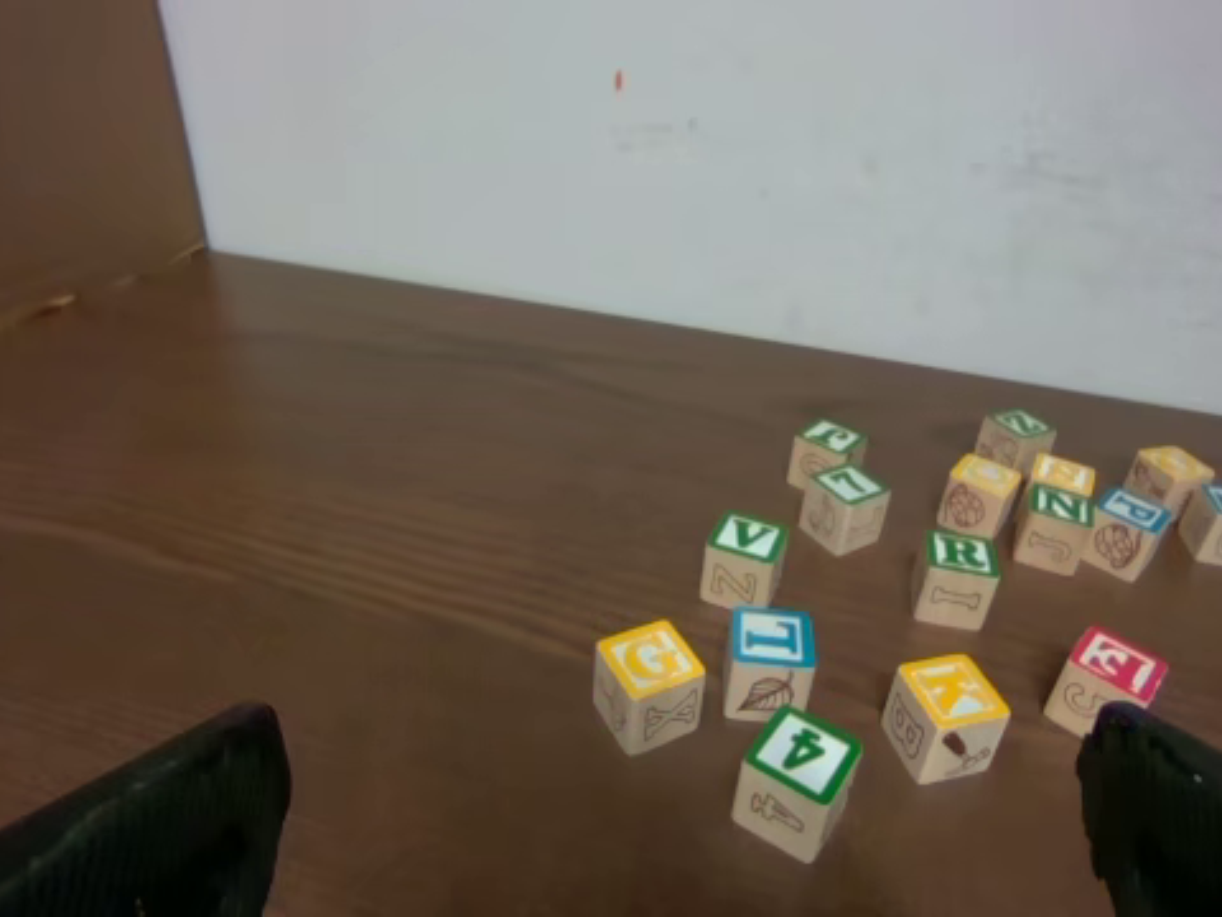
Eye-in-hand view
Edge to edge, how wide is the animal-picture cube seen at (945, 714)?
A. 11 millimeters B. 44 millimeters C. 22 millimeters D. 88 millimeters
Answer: B
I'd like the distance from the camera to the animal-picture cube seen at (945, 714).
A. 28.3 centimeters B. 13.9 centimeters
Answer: A
